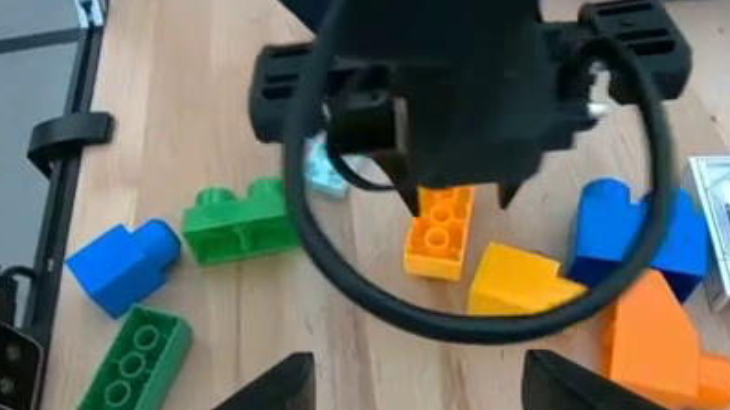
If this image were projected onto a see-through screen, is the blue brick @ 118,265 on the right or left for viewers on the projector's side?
left
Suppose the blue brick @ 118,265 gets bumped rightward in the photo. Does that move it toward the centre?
yes
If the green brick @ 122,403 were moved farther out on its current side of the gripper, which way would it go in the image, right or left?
left
